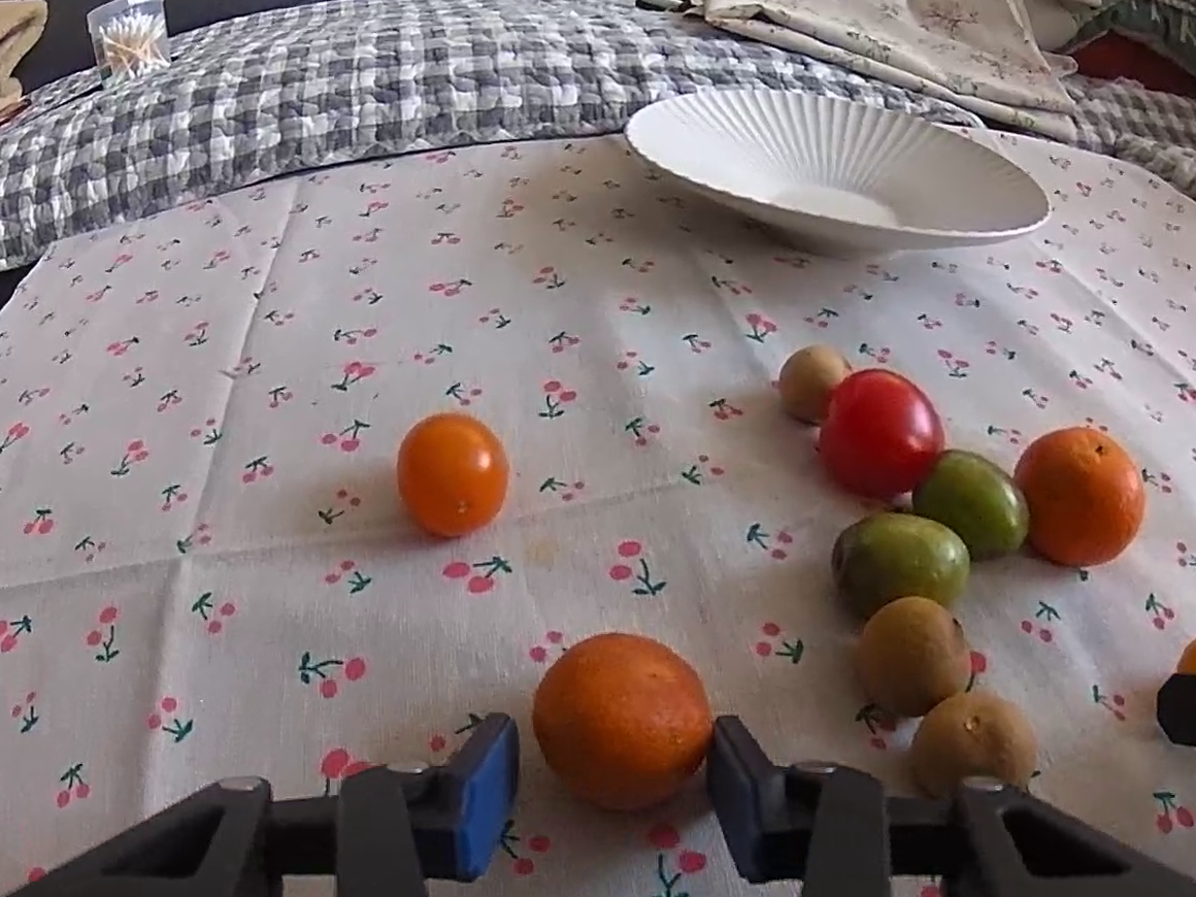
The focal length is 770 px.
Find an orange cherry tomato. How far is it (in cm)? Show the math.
Position in the image: (451, 474)
Endpoints: (433, 414), (472, 533)
Apparent size = √((472 - 433)² + (533 - 414)²) = 125 px
Physical size ≈ 3.4 cm
Distance = focal length · physical size / apparent size = 770 · 3.4 / 125 = 20.9 cm
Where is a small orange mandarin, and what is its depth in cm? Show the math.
Position in the image: (621, 720)
Endpoints: (564, 653), (684, 790)
Apparent size = √((684 - 564)² + (790 - 653)²) = 182 px
Physical size ≈ 3.6 cm
Distance = focal length · physical size / apparent size = 770 · 3.6 / 182 = 15.2 cm
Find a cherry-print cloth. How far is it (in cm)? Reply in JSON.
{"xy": [417, 293], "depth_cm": 30.1}
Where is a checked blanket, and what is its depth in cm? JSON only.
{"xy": [336, 97], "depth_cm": 39.5}
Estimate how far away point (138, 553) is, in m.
0.20
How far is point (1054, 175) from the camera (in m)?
0.42
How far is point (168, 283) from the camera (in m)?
0.32
